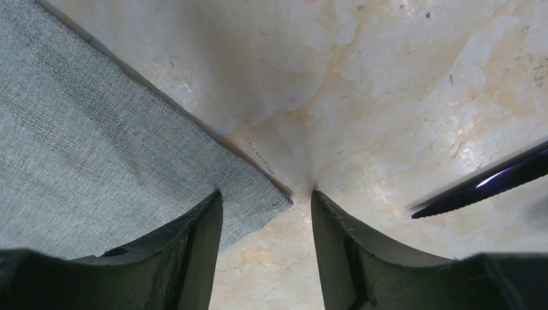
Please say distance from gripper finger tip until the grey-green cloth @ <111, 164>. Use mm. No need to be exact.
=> 78 millimetres
